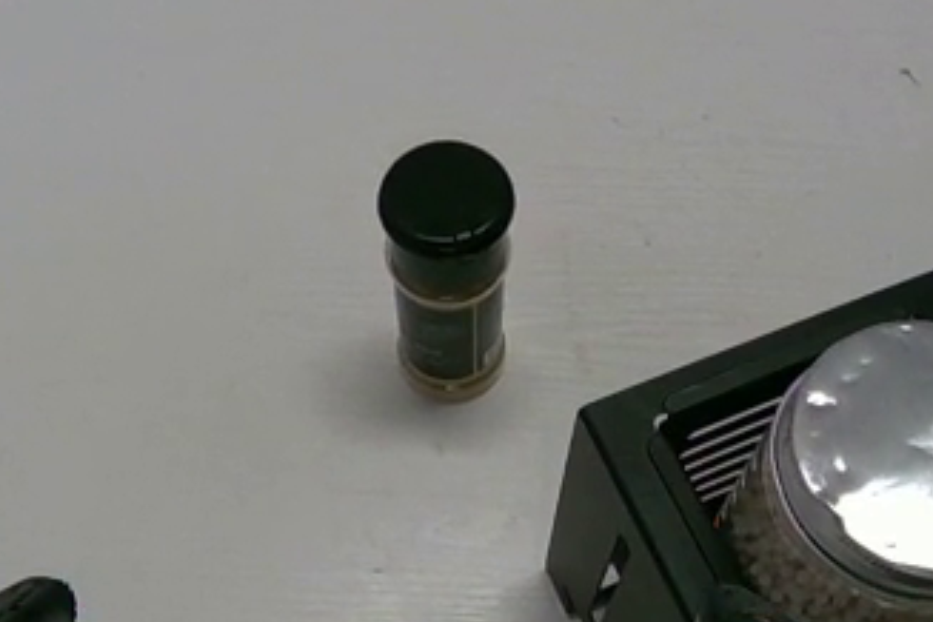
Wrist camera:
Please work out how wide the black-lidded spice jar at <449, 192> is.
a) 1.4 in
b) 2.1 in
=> a
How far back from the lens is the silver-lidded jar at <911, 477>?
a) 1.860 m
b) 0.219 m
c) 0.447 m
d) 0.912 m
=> b
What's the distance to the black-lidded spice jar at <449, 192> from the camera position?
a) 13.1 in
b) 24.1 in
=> a
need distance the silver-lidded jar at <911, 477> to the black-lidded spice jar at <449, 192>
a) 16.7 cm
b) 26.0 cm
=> a
